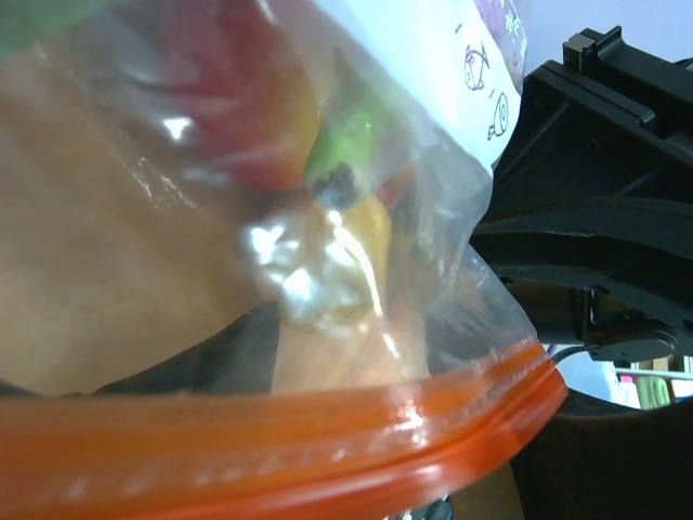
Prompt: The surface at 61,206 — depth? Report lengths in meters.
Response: 0.130 meters

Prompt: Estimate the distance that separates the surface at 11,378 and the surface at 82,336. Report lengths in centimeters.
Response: 2.0 centimeters

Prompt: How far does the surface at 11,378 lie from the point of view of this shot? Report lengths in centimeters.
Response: 11.4 centimeters

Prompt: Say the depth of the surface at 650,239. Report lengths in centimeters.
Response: 12.7 centimeters

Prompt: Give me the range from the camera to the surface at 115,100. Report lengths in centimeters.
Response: 14.8 centimeters

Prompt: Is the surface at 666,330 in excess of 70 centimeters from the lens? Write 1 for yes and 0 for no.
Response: 0

